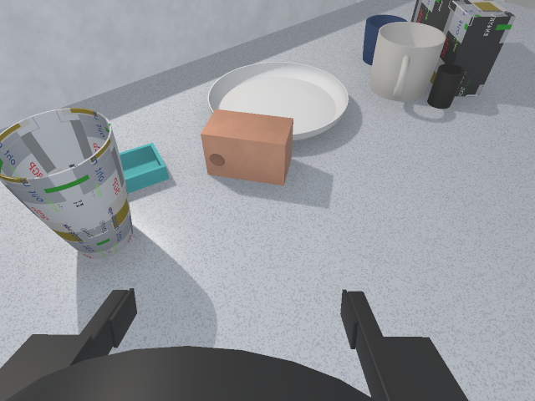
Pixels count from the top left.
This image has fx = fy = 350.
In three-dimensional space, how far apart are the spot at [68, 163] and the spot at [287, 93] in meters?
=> 0.339
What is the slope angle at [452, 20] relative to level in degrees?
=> 90
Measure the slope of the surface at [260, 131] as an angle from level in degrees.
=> 0
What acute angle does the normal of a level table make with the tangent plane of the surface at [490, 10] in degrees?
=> 90
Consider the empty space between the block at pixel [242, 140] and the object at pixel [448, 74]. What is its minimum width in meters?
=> 0.250
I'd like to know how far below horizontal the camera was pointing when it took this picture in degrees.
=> 47
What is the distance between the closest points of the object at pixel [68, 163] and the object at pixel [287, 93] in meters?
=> 0.168
